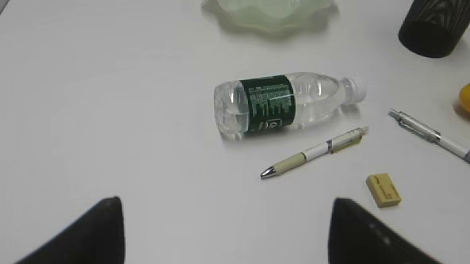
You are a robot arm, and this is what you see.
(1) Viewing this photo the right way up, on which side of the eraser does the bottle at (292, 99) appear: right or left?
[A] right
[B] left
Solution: B
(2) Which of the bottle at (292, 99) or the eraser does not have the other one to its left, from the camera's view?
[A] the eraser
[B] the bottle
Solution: B
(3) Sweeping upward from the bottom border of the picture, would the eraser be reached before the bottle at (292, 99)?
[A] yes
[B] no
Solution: A
